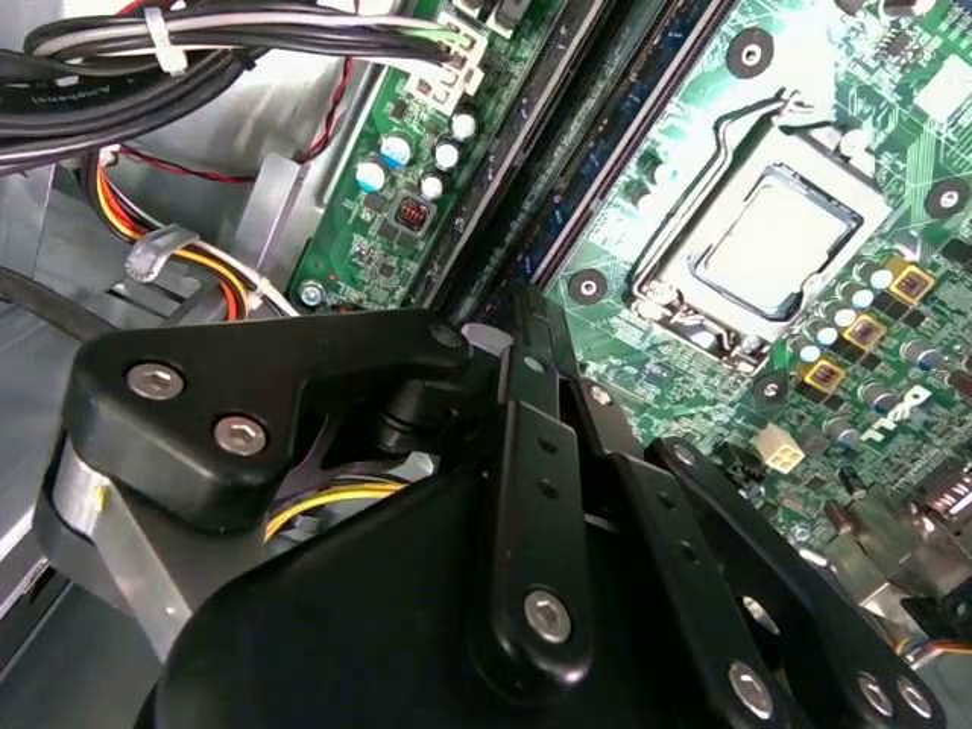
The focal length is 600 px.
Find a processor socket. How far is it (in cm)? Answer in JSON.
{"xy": [778, 213], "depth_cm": 17.0}
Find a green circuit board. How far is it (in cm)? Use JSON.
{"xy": [869, 72], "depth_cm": 15.6}
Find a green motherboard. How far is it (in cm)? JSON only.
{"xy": [805, 340], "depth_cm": 19.1}
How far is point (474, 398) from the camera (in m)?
0.12
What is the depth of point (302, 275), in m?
0.18
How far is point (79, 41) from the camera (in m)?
0.10
